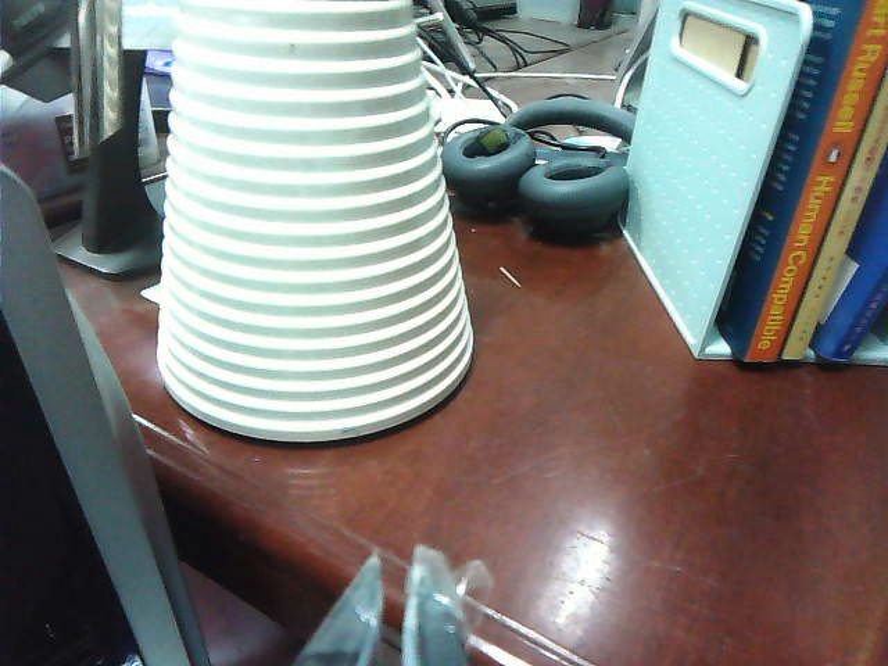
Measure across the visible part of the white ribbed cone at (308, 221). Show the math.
Physical size ≈ 13.3 cm
Edge pixels: (163, 222), (451, 221)
Size in pixels = sqrt((451 - 163)^2 + (222 - 221)^2) = 288 px
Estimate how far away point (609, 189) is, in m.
0.48
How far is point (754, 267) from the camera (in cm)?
34.4
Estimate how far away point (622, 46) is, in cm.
128.7
